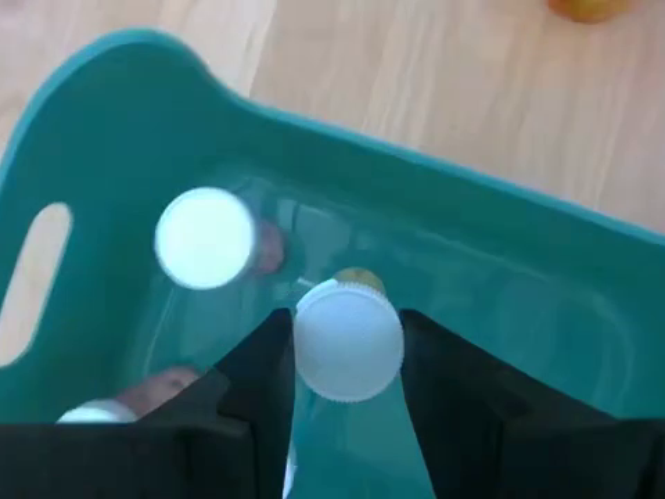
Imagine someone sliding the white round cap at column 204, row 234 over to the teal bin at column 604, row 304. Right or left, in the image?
Right.
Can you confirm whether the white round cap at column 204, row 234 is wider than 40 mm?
No.
